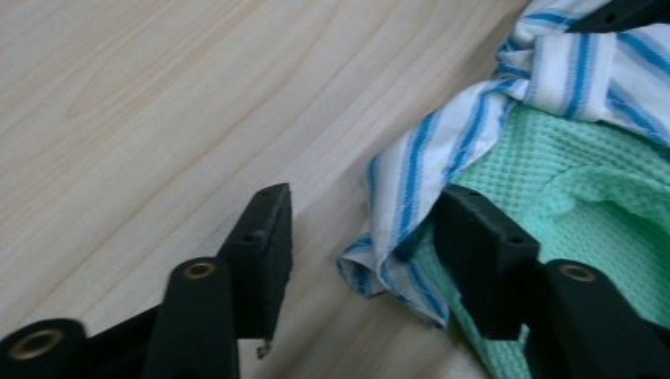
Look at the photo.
- At what distance from the camera does pixel (x=37, y=310) appear?
- 10.8 cm
- Which one is more in the foreground, pixel (x=282, y=220) or pixel (x=329, y=283)?
- pixel (x=282, y=220)
- What depth would a depth sensor at the camera report for pixel (x=444, y=153)?
- 9.5 cm
- How far away does pixel (x=35, y=195) sit from the point where this was shot?
- 12.1 cm
- I'd like the distance from the camera to pixel (x=63, y=267).
- 11.2 cm
- What's the camera depth reading for pixel (x=149, y=24)?
- 14.7 cm
- Measure pixel (x=282, y=220) to pixel (x=329, y=283), straight line.
- 3.5 cm
